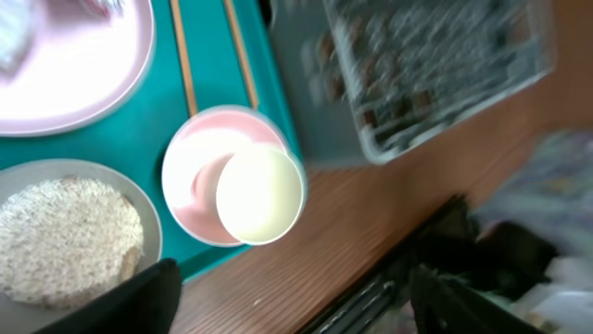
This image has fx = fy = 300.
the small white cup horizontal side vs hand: left
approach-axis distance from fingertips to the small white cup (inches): 7.8
